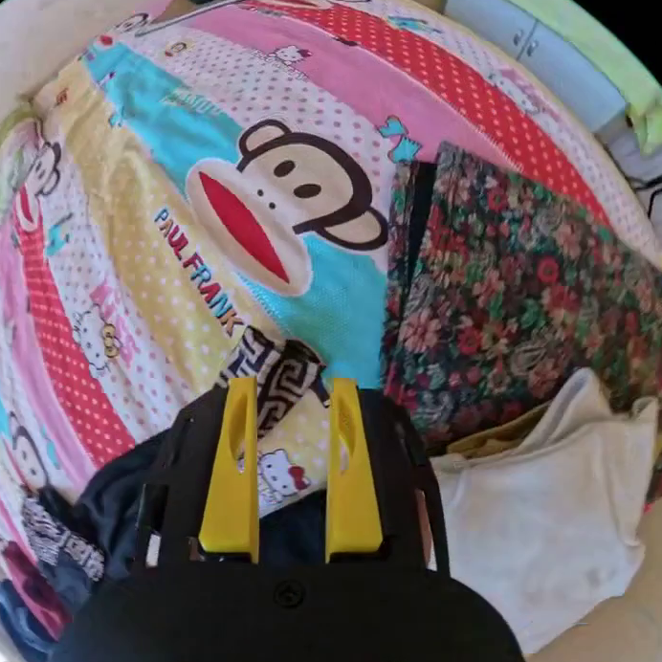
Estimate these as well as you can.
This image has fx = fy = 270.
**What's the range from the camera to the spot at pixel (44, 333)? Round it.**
Close to 24 centimetres.

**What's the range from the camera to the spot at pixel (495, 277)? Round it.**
Close to 21 centimetres.

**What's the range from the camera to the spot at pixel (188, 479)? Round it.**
Close to 6 centimetres.

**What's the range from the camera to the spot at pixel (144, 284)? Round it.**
Close to 24 centimetres.

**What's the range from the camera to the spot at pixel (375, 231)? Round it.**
Close to 23 centimetres.

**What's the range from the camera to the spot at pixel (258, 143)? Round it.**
Close to 25 centimetres.

